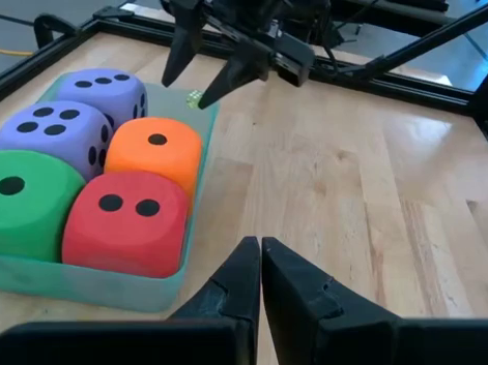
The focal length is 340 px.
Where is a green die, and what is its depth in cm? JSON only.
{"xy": [5, 200], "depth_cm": 22.1}
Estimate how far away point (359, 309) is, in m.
0.061
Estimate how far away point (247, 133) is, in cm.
46.5
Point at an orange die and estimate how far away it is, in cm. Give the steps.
Location: (155, 146)
Opposite edges: (114, 136), (197, 166)
Size in pixels = √((197 − 114)² + (166 − 136)²) = 88 px
True size ≈ 7.7 cm
Distance from the camera = focal length × true size / size in pixels = 340 × 7.7 / 88 = 29.8 cm
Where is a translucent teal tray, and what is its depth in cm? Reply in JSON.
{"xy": [3, 273], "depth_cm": 23.3}
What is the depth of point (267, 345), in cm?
25.6
